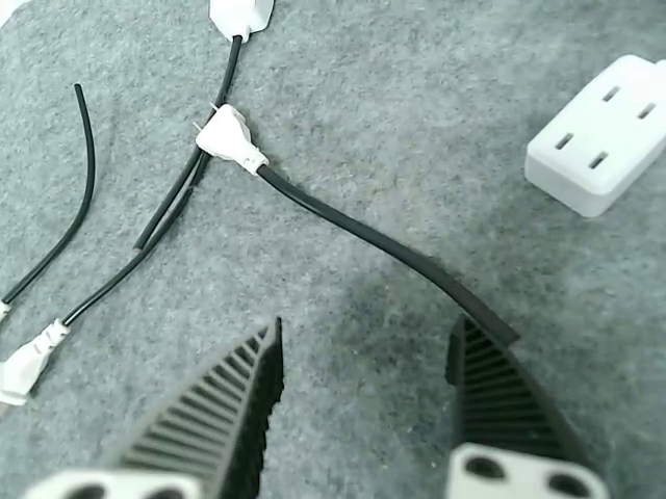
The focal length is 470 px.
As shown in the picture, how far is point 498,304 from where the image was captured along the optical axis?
142 mm

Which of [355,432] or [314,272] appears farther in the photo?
[314,272]

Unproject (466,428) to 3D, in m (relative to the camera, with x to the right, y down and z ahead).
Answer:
(0.025, 0.033, 0.087)

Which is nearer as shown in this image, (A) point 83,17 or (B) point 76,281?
(B) point 76,281

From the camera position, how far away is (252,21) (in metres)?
0.212

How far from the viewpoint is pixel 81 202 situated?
0.219 metres

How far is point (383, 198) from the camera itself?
16.6cm

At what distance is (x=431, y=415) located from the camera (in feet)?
0.450

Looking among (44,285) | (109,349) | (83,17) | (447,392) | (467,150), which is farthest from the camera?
(83,17)

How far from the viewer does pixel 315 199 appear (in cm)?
17.5

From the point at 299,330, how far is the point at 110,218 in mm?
108

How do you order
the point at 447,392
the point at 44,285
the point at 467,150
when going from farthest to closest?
the point at 44,285, the point at 467,150, the point at 447,392

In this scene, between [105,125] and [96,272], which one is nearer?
[96,272]

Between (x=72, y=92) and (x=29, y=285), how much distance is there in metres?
0.106

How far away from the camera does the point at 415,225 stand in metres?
0.158

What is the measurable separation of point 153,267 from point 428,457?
4.95 inches

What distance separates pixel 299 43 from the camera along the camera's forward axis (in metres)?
0.204

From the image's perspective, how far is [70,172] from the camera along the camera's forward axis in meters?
0.228

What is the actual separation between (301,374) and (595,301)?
0.091 metres

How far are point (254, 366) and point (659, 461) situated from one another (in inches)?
4.09

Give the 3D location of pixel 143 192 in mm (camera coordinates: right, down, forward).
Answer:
(-83, -26, 207)

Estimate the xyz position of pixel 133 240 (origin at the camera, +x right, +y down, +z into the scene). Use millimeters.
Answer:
(-84, -5, 200)

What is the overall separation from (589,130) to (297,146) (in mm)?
102
